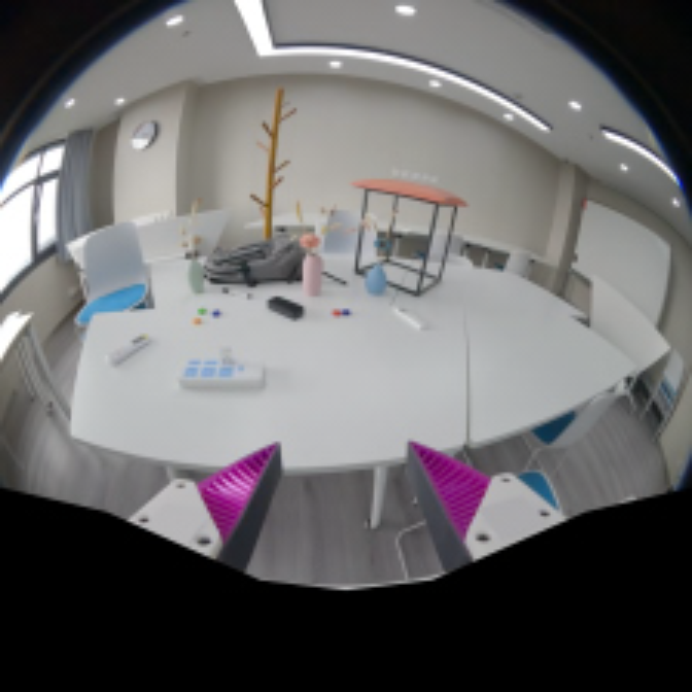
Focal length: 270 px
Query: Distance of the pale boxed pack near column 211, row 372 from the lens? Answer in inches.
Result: Around 22.7 in
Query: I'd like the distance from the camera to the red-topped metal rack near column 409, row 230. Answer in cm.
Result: Around 270.8 cm
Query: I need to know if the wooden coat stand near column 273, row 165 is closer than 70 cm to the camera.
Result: No
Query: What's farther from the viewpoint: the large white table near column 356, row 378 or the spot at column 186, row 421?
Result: The large white table near column 356, row 378
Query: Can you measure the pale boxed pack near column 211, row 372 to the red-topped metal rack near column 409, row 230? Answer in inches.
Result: Around 106.2 in
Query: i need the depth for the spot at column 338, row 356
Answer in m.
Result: Around 0.727 m
